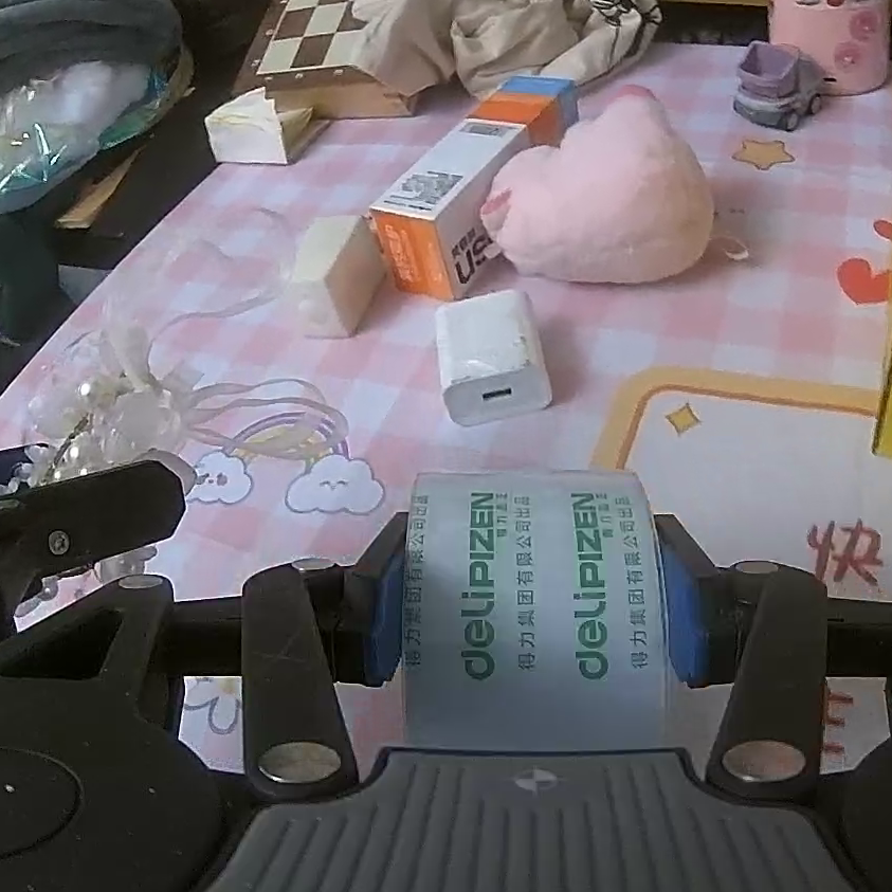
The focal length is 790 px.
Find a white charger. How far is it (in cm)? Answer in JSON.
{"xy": [494, 372], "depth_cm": 31.6}
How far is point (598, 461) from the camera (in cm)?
30.7
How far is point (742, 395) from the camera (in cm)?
31.9
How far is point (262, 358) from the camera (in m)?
0.388
